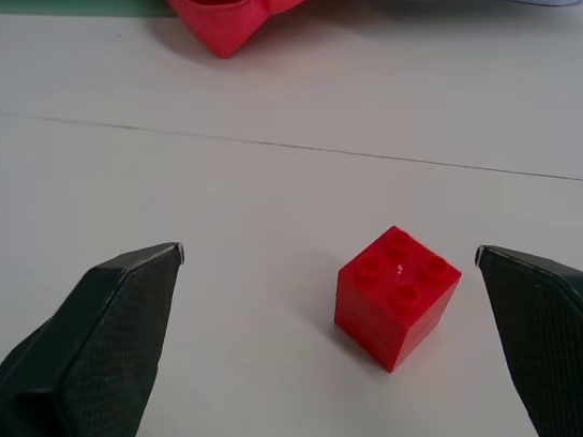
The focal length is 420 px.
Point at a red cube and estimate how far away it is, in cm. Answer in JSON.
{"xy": [397, 294], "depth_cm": 13.3}
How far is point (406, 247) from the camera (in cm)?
14.3
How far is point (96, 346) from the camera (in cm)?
6.1
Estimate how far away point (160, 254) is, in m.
0.09
